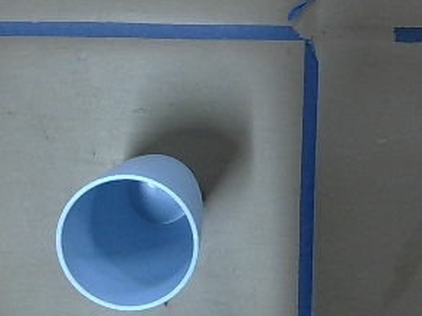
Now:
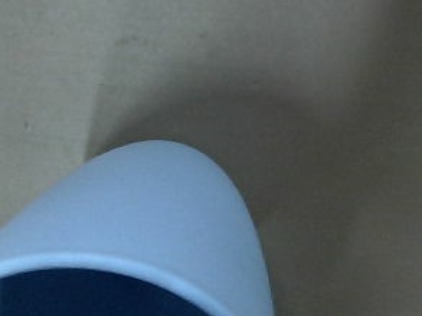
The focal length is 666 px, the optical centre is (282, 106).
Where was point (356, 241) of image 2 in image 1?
[256, 197]
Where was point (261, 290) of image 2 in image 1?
[193, 199]
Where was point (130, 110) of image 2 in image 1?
[141, 142]
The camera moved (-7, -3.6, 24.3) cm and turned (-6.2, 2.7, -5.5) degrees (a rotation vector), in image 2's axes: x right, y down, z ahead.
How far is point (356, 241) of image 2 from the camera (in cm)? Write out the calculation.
Match in image 1: (256, 197)
Lens distortion: small
Without the rotation = (256, 197) rotated by (6.2, -2.7, 5.5) degrees = (220, 120)
Parallax in x = 220 - 356 = -136 px
Pixels from centre = 220 - 282 = -62 px
Depth = (focal length × move right - pixels from centre × move ahead) / parallax = (666 × (-7) - (-62) × 24.3) / (-136) = (-4662 - (-1506.6)) / (-136) = -3155.4 / (-136) = 23.2 cm
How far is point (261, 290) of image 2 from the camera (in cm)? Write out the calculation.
Match in image 1: (193, 199)
Lens distortion: small
Without the rotation = (193, 199) rotated by (6.2, -2.7, 5.5) degrees = (157, 116)
Parallax in y = 116 - 290 = -174 px
Pixels from centre = 116 - 106 = 10 px
Depth = (focal length × move down - pixels from centre × move ahead) / parallax = (666 × (-3.6) - 10 × 24.3) / (-174) = (-2397.6 - 243) / (-174) = -2640.6 / (-174) = 15.2 cm
